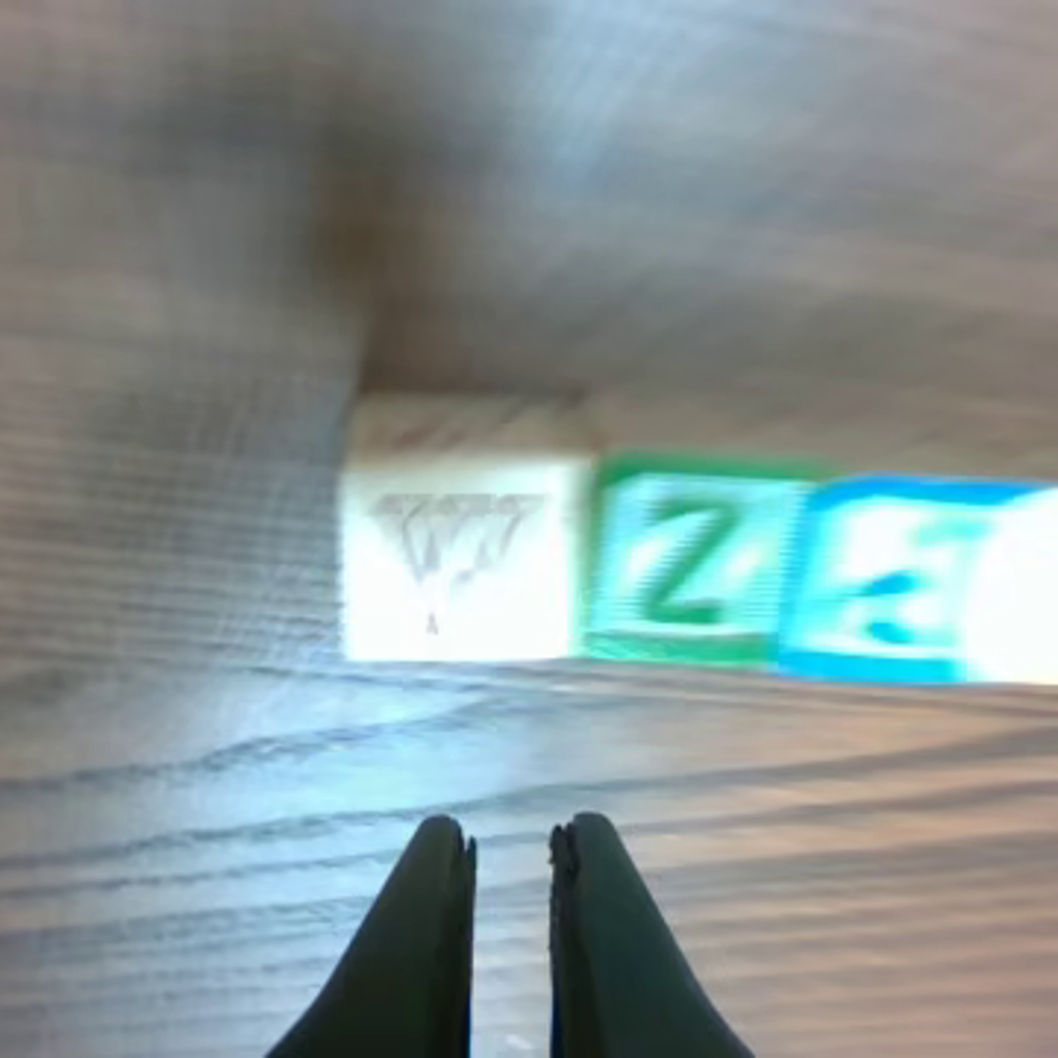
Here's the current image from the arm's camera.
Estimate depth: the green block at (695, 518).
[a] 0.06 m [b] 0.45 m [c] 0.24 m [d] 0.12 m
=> [d] 0.12 m
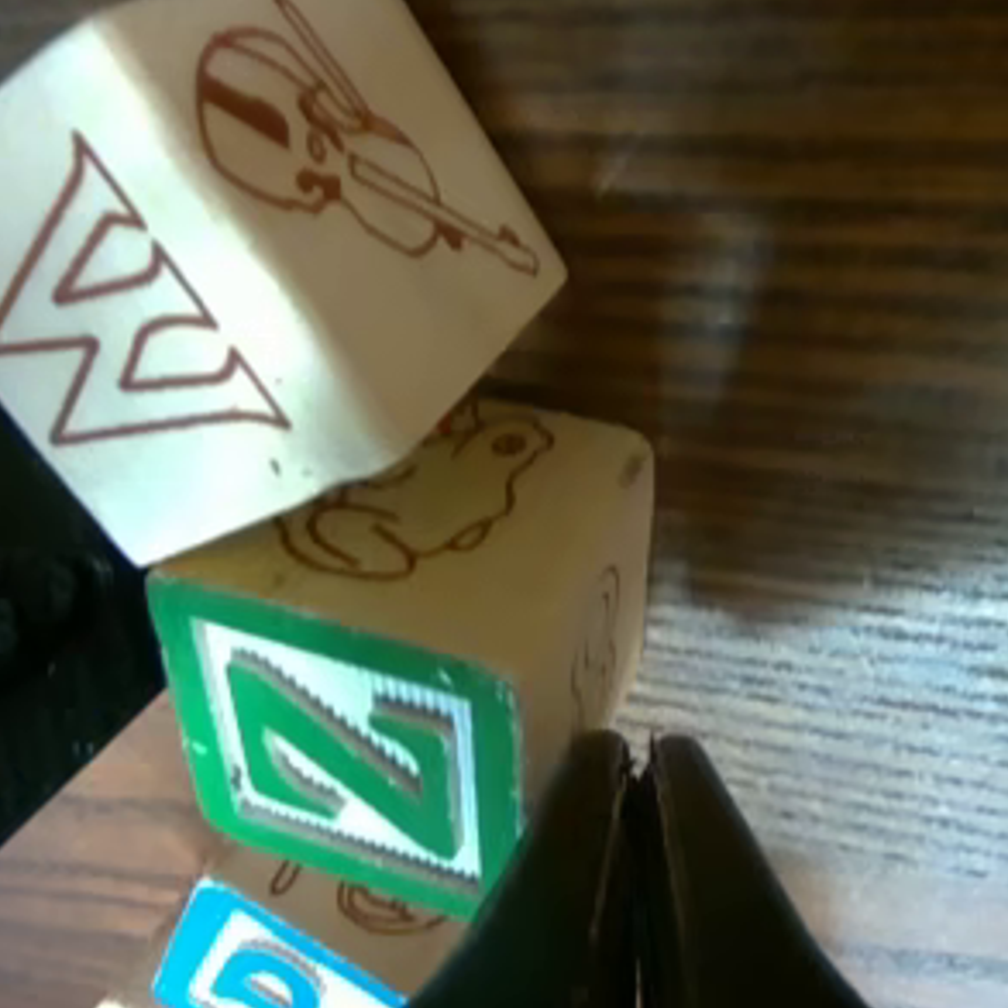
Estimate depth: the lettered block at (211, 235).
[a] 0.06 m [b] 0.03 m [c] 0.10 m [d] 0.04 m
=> [a] 0.06 m
